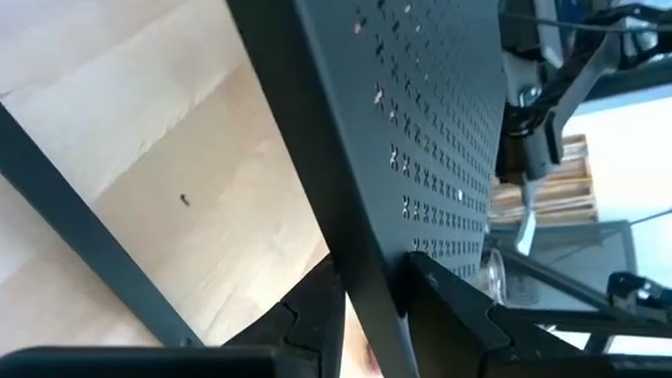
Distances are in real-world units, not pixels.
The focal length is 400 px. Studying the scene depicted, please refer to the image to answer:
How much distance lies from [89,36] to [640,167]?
3.782 meters

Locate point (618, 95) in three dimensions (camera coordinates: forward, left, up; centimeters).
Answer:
(305.0, -215.8, 71.2)

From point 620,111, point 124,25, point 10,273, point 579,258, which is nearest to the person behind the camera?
point 10,273

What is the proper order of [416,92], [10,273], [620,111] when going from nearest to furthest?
[416,92], [10,273], [620,111]

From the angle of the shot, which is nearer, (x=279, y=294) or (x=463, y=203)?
(x=463, y=203)

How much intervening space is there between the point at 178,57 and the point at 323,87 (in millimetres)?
188

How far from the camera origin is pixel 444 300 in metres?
0.074

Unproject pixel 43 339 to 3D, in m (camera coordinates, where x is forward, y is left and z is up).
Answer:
(0.157, 0.117, -0.060)

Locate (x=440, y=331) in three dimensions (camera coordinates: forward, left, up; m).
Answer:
(0.073, -0.019, -0.026)

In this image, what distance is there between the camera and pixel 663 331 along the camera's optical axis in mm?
575

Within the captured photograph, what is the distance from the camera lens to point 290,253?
0.289 meters

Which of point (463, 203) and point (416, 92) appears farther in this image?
point (463, 203)

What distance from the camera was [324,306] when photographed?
0.072 m

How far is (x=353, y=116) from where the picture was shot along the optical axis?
0.269 ft

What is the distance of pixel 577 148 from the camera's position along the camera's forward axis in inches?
127.39

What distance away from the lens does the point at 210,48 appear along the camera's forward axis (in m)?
0.249

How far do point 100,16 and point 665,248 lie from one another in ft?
13.133

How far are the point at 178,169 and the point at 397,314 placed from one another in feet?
0.536

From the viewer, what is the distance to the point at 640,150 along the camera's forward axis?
3031 mm

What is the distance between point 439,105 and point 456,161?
0.031 metres

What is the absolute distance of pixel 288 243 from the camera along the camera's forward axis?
28.9 centimetres

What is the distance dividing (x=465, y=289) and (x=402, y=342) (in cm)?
3.2

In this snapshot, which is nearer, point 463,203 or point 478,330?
point 478,330
